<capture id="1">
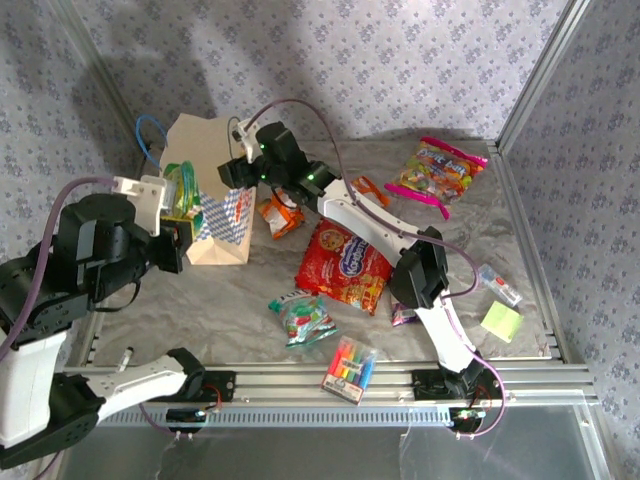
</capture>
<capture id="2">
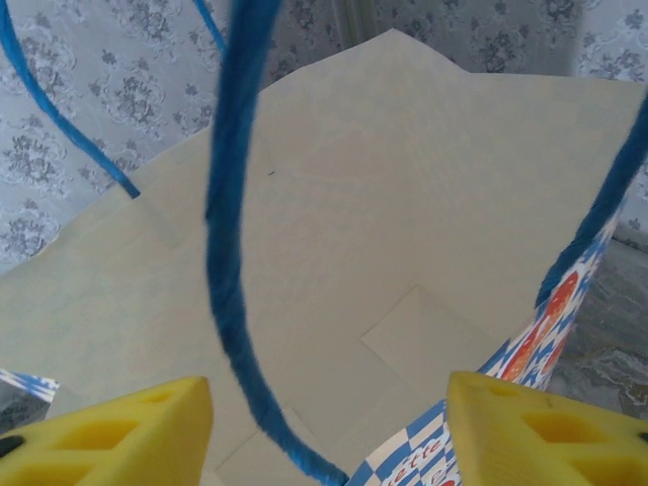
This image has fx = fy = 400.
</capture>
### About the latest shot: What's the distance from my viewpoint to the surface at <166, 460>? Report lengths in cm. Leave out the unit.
7.0

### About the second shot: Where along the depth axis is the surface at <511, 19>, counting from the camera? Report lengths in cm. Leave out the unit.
37.8

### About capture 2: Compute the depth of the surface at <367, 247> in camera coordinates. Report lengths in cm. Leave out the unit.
35.6

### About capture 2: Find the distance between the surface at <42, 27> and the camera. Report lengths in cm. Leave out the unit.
34.3

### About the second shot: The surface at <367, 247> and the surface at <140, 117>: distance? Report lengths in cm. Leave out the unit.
28.6

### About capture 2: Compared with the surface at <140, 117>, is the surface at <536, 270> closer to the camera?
yes

